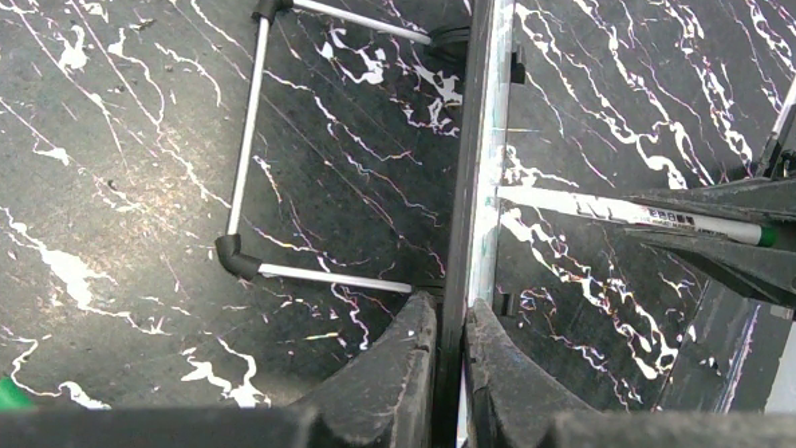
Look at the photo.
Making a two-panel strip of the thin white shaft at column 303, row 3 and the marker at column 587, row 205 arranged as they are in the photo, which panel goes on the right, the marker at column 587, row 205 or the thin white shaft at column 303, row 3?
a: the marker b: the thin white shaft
a
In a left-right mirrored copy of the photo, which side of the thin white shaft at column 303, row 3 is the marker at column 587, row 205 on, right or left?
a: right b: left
b
